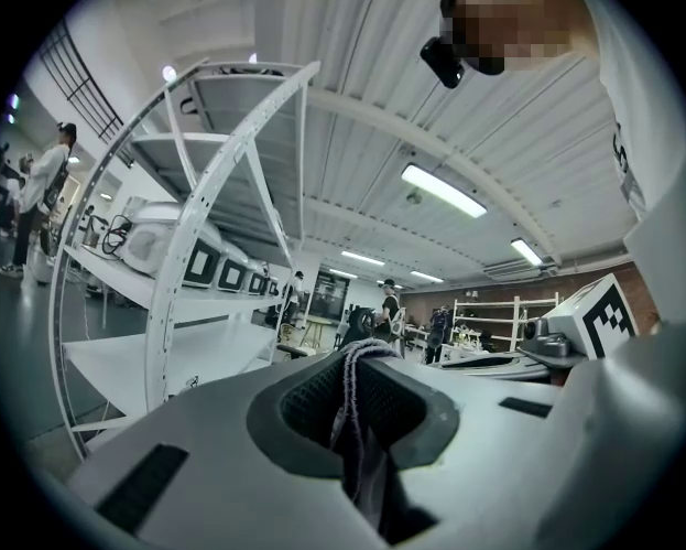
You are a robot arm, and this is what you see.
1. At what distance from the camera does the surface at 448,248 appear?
3.50 m
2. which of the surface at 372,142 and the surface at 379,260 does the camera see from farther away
the surface at 379,260
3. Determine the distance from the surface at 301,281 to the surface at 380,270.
2.38 m
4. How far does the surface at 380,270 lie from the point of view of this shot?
5.01 m
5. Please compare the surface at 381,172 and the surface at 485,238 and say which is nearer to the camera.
the surface at 381,172
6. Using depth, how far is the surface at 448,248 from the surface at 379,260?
1.80 m
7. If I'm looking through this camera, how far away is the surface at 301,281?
4.63 m
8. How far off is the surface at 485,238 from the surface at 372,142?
2.79 m
